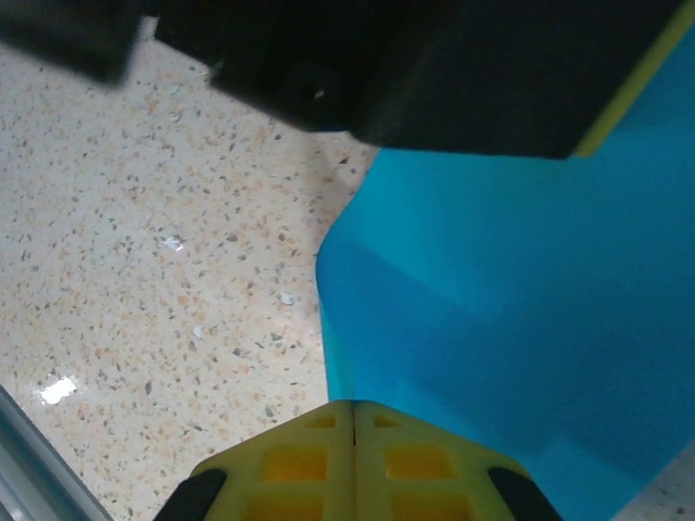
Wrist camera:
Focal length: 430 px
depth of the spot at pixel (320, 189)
Roughly 13.3 cm.

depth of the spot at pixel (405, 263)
Roughly 11.9 cm.

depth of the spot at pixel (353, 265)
Roughly 12.7 cm.

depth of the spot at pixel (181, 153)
Roughly 15.8 cm.

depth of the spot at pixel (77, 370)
Roughly 18.7 cm.

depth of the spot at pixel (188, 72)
Roughly 15.5 cm.

